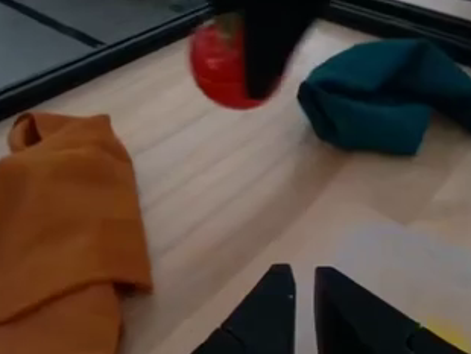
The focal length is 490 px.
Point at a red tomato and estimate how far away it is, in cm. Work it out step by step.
Location: (214, 49)
Edges: (207, 23), (235, 108)
Size in pixels = √((235 − 207)² + (108 − 23)²) = 89 px
True size ≈ 4.6 cm
Depth = focal length × true size ÷ size in pixels = 490 × 4.6 ÷ 89 = 25.3 cm
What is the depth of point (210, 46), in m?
0.25
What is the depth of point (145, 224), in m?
0.35
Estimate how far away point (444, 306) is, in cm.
30.4
